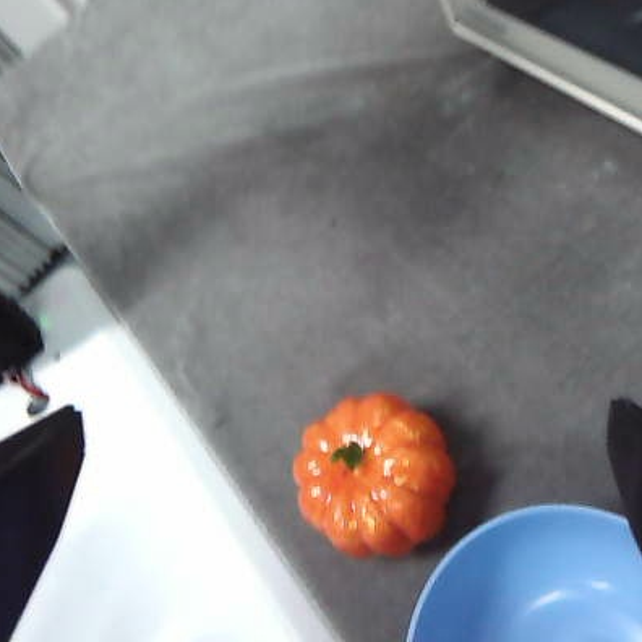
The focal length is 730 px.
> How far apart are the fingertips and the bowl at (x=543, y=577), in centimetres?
Around 26.3 centimetres
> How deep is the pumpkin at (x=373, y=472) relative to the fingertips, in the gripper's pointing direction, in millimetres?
Around 190 millimetres
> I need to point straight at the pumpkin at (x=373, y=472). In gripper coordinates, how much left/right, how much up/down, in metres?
Right: 0.013 metres / down: 0.159 metres
